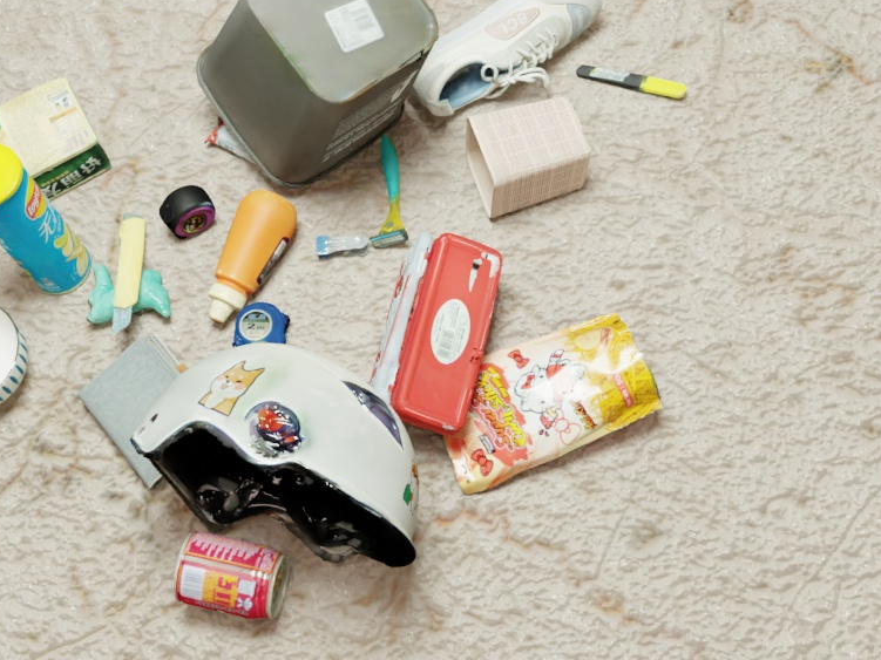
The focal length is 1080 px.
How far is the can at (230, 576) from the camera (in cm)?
99.9
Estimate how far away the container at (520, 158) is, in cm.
114.7
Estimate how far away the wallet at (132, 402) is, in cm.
109.9
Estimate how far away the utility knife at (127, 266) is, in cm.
115.9
